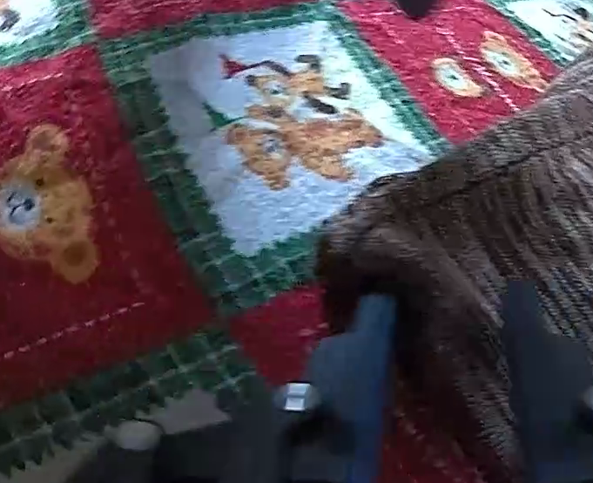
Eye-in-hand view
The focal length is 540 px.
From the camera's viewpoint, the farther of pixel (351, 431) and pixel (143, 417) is pixel (143, 417).
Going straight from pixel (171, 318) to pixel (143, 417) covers 2.3 cm.
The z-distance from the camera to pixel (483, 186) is 13.9 cm.
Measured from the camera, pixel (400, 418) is 11.5 cm away.
